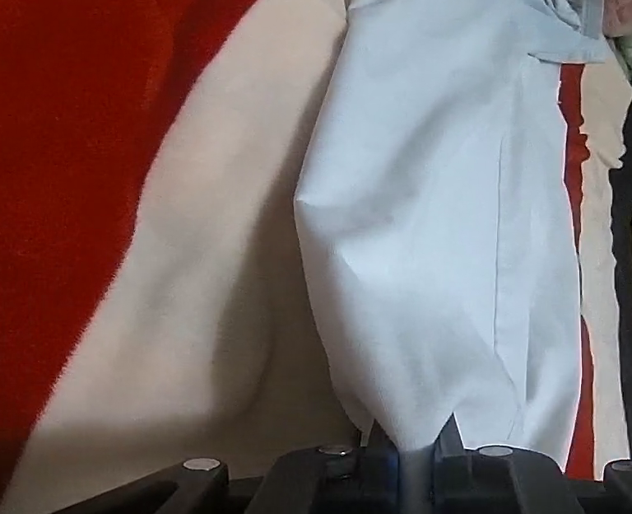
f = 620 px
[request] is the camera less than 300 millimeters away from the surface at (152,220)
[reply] Yes.
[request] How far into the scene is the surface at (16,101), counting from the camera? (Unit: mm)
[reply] Approximately 155 millimeters.
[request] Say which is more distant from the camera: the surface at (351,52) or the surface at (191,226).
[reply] The surface at (351,52).
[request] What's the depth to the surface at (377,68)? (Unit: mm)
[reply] Approximately 270 millimeters.
